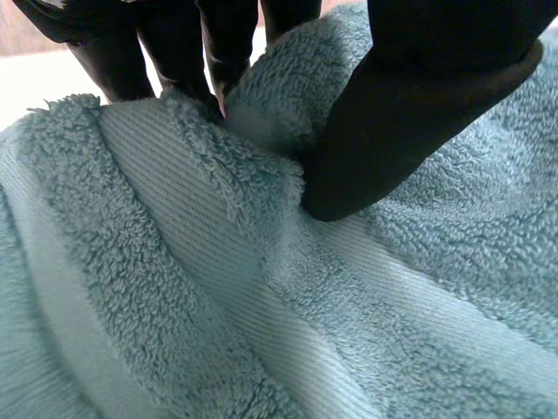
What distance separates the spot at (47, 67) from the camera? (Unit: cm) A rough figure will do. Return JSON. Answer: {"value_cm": 46}
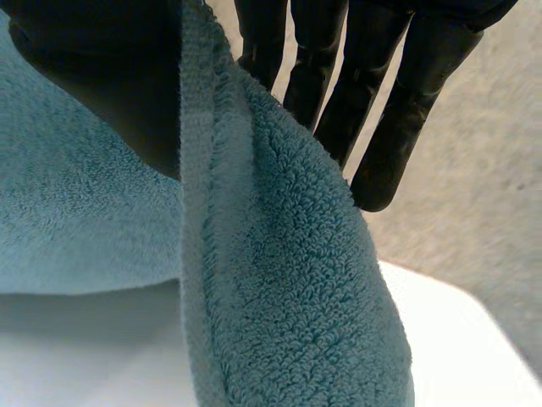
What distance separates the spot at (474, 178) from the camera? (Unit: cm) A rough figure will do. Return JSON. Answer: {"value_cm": 58}
